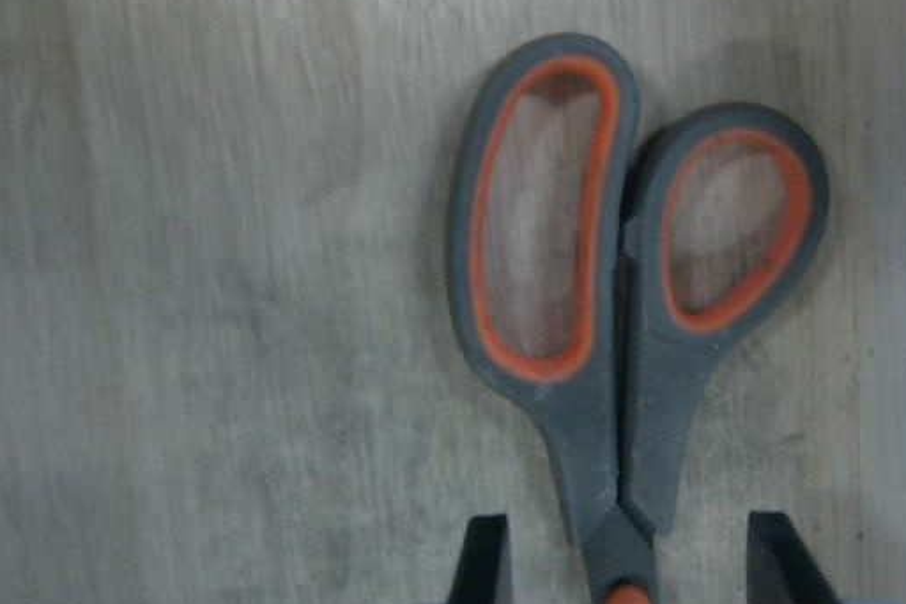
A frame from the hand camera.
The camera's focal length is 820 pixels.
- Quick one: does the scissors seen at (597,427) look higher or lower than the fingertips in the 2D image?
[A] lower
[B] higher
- B
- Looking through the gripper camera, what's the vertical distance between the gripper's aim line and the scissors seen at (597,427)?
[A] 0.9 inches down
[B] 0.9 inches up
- B
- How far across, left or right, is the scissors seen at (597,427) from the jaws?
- 0.2 inches left
